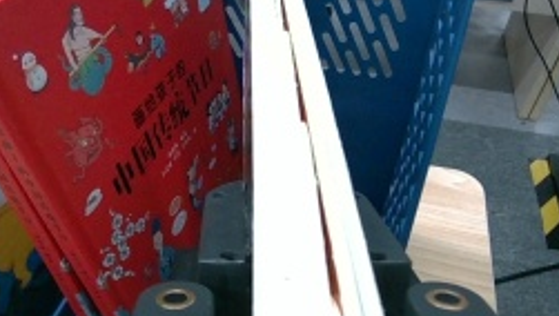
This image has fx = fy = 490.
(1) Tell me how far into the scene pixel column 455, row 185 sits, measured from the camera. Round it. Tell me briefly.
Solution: Maybe 45 cm.
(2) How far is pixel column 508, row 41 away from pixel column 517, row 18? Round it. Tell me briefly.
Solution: About 8 cm apart.
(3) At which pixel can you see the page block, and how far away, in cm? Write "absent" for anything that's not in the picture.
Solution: column 303, row 259, 7 cm
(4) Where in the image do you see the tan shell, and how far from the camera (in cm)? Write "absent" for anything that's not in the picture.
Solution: absent
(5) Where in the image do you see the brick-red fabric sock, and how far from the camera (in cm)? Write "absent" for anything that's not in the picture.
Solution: absent
